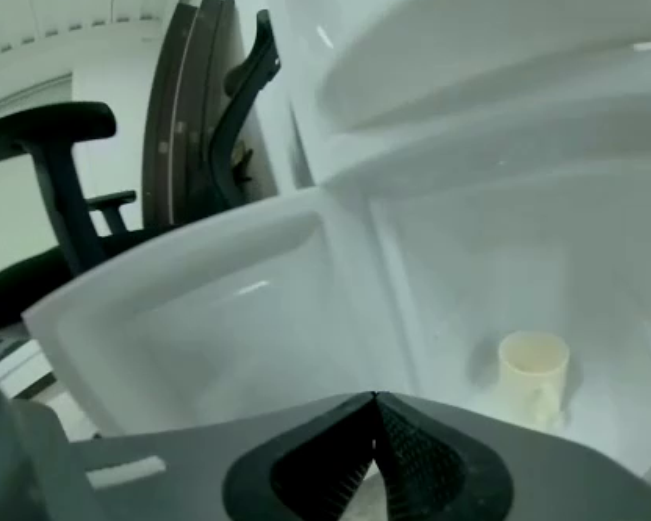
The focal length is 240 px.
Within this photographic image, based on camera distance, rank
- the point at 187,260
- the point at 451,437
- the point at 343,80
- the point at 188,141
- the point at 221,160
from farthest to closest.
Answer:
the point at 188,141
the point at 221,160
the point at 187,260
the point at 343,80
the point at 451,437

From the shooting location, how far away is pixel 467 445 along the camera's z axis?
4.8 cm

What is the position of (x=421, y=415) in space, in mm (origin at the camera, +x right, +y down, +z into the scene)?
(34, 59, 73)

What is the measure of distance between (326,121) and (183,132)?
1.037 metres

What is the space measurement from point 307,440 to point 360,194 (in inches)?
5.94

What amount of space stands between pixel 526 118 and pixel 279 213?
0.473ft

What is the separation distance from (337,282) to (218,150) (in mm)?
387

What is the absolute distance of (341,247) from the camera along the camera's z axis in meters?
0.170

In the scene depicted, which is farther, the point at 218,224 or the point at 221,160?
the point at 221,160

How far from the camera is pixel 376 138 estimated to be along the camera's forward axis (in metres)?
0.117

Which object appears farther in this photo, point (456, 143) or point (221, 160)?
point (221, 160)

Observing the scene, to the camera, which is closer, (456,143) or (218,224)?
(456,143)

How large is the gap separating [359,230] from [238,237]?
83 millimetres

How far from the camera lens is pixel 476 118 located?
78mm

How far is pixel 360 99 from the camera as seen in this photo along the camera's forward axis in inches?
4.38

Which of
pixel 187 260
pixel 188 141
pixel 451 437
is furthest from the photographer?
pixel 188 141

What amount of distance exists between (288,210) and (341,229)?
0.127 feet

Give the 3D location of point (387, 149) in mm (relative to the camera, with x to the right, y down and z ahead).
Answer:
(30, -59, 115)

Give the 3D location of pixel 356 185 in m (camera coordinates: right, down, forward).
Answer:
(0.020, -0.053, 0.162)

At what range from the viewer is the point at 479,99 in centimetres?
7.2

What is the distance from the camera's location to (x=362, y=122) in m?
0.118

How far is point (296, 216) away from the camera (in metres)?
0.161

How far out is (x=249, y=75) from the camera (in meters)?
0.421
